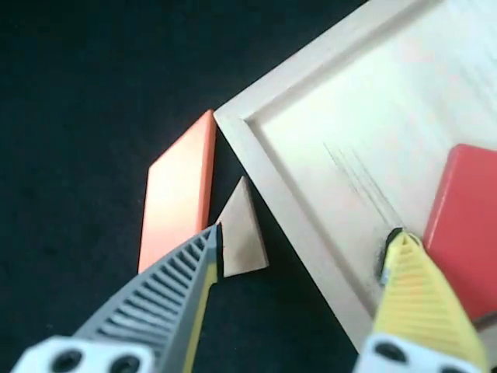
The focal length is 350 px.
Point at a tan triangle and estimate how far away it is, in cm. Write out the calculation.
Location: (240, 234)
Edge pixels: (229, 198), (246, 272)
Size in the image = sqrt((246 - 229)**2 + (272 - 198)**2) = 76 px
Physical size ~ 2.8 cm
Distance = focal length * physical size / size in the image = 350 * 2.8 / 76 = 12.9 cm
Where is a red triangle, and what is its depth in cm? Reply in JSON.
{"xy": [465, 225], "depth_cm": 11.0}
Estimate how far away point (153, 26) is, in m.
0.16
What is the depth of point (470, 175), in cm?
11.1
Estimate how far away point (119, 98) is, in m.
0.16
